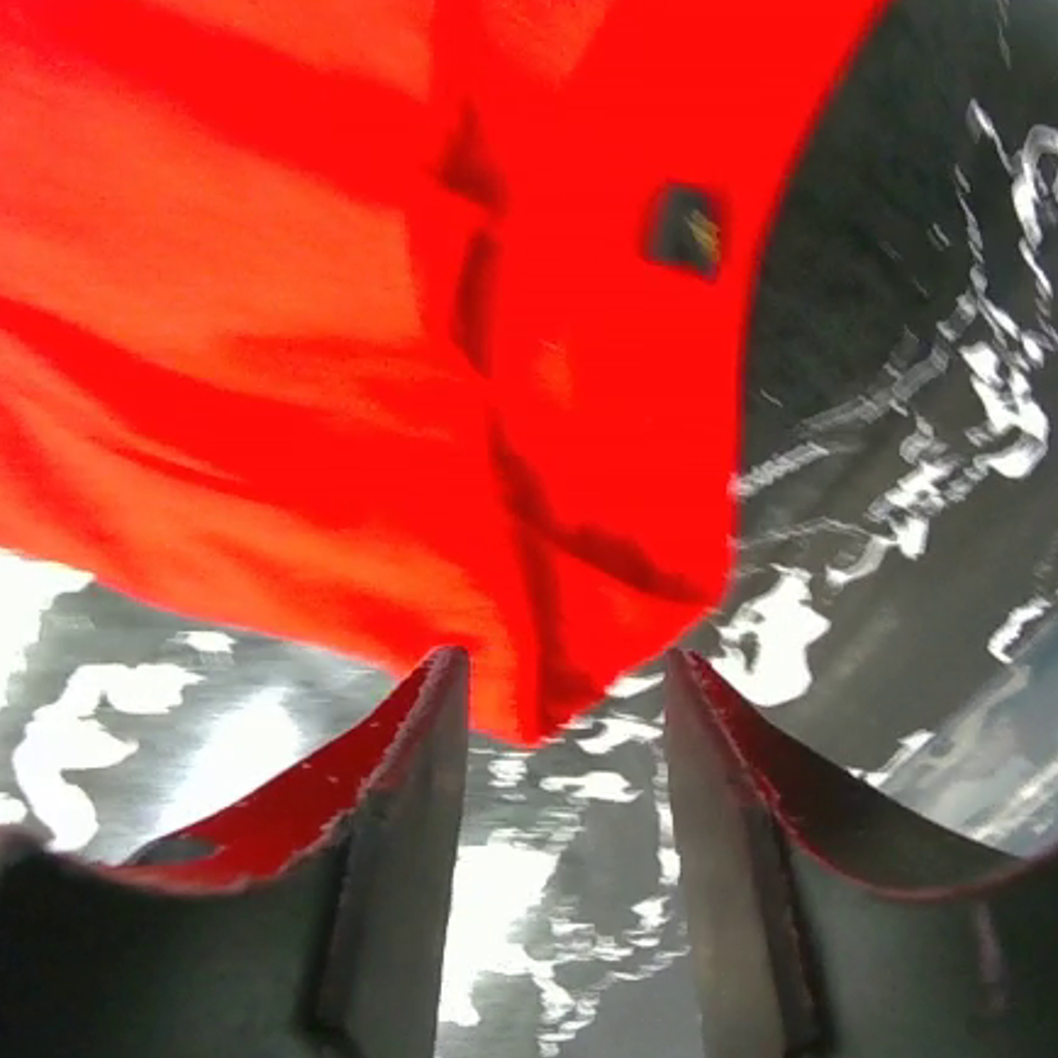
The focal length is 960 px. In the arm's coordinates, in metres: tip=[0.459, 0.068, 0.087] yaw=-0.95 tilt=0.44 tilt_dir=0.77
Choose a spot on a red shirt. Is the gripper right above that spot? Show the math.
Red shirt: pixel (396, 315)
Where the gripper would land: (592, 481)
Gap right in the picture ≈ -0.041 m
Gap up in the picture ≈ 0.038 m
Picture right, in the arm's axes = (cos(yaw), sin(yaw)) = (cos(-0.95), sin(-0.95)) = (0.582, -0.813)
Picture up, in the arm's axes = (-sin(yaw), cos(yaw)) = (0.813, 0.582)
Move = gap right × picture right + gap up × picture up = -0.041 × (0.582, -0.813) + 0.038 × (0.813, 0.582) = (0.007, 0.055) m
Goal = tip + move = (0.459, 0.068) + (0.007, 0.055) = (0.466, 0.123) m
Distance to move = √(0.007² + 0.055²) = 0.055 m
Lined up (within 0.02 m)? 0.055 ≥ 0.02, so no
